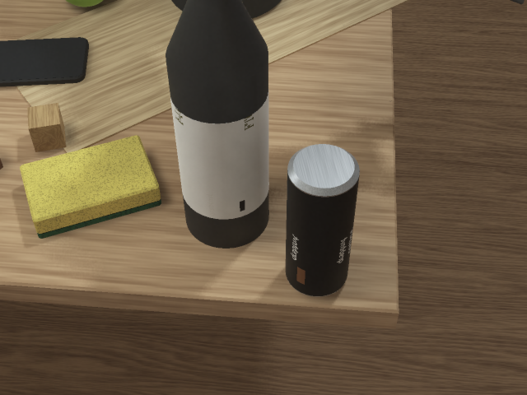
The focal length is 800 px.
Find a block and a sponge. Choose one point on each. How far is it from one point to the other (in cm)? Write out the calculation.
Block: pixel (46, 127), depth ≈ 76.6 cm
Sponge: pixel (90, 186), depth ≈ 72.3 cm
Offset in the image plane ≈ 7.7 cm
Depth offset = 76.6 − 72.3 = 4.3 cm
Total distance = √(offset in the image plane² + depth offset²) = √(7.7² + 4.3²) = 8.8 cm
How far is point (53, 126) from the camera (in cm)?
76.8
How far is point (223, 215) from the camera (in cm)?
67.4
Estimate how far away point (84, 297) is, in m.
0.689
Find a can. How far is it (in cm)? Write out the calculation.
Location: (319, 218)
Edge pixels: (286, 219), (353, 221)
Span in pixels = √((353 − 286)² + (221 − 219)²) = 67 px
Real span ≈ 5.1 cm
Distance from the camera = focal length × real span ÷ span in pixels = 800 × 5.1 ÷ 67 = 60.9 cm
